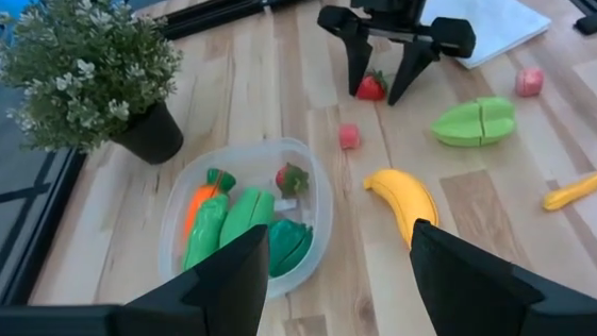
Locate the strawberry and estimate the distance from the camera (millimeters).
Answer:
[371,86], 424 millimeters

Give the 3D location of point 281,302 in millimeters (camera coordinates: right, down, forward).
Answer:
(-16, 127, 321)

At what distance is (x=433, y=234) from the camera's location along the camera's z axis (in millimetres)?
93

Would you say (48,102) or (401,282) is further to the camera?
(48,102)

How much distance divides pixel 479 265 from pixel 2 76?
0.460 metres

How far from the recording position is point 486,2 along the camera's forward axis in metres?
0.476

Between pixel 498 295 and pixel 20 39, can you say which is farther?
pixel 20 39

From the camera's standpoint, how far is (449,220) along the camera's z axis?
320 millimetres

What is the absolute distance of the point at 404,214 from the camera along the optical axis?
308 millimetres

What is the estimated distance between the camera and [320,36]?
555 millimetres

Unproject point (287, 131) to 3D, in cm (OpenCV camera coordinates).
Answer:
(-1.4, -4.8, 45.1)

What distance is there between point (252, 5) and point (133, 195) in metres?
0.412

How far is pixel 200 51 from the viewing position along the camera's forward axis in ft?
2.091

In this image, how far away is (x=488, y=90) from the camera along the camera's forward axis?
15.55 inches

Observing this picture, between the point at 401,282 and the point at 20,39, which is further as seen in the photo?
the point at 20,39

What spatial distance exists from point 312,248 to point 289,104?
0.245 meters

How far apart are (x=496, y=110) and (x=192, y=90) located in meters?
0.443

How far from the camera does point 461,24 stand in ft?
1.163
